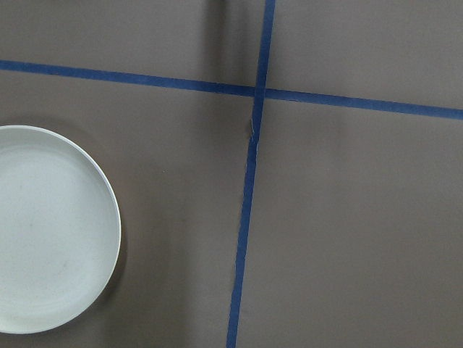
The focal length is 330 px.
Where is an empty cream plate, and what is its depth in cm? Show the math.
Position in the image: (51, 228)
Opposite edges: (60, 135), (60, 325)
Apparent size = 325 - 135 = 190 px
Real size ~ 18.7 cm
Distance = focal length * real size / apparent size = 330 * 18.7 / 190 = 32.5 cm
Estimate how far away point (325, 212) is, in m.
0.345
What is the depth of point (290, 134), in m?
0.343
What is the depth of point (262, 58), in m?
0.341
